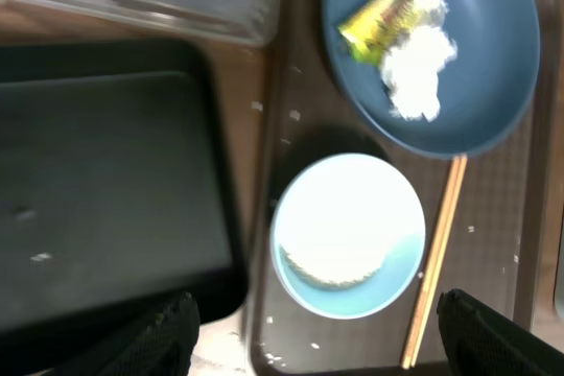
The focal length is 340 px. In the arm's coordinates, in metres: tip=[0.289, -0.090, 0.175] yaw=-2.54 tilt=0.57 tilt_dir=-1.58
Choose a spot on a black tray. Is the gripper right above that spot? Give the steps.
Black tray: pixel (108, 192)
Spot straight below the gripper: (235, 231)
Offset right in the picture ~ -0.088 m
Offset up in the picture ~ 0.029 m
Picture right, in the arm's axes = (cos(yaw), sin(yaw)) = (cos(-2.54), sin(-2.54)) = (-0.824, -0.566)
Picture up, in the arm's axes = (-sin(yaw), cos(yaw)) = (0.566, -0.824)
Move = offset right * picture right + offset up * picture up = -0.088 * (-0.824, -0.566) + 0.029 * (0.566, -0.824) = (0.089, 0.026) m
Goal = tip + move = (0.289, -0.090) + (0.089, 0.026) = (0.378, -0.064) m
Distance to move = sqrt(0.089**2 + 0.026**2) = 0.093 m
Lined up (within 0.02 m)? 0.093 >= 0.02, so no
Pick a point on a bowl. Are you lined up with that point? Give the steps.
Bowl: pixel (351, 188)
Spot straight below the gripper: (235, 231)
Offset right in the picture ~ 0.089 m
Offset up in the picture ~ 0.034 m
Picture right, in the arm's axes = (cos(yaw), sin(yaw)) = (cos(-2.54), sin(-2.54)) = (-0.824, -0.566)
Picture up, in the arm's axes = (-sin(yaw), cos(yaw)) = (0.566, -0.824)
Move = offset right * picture right + offset up * picture up = 0.089 * (-0.824, -0.566) + 0.034 * (0.566, -0.824) = (-0.054, -0.078) m
Goal = tip + move = (0.289, -0.090) + (-0.054, -0.078) = (0.235, -0.168) m
Distance to move = sqrt((-0.054)**2 + (-0.078)**2) = 0.095 m
Lined up (within 0.02 m)? 0.095 >= 0.02, so no
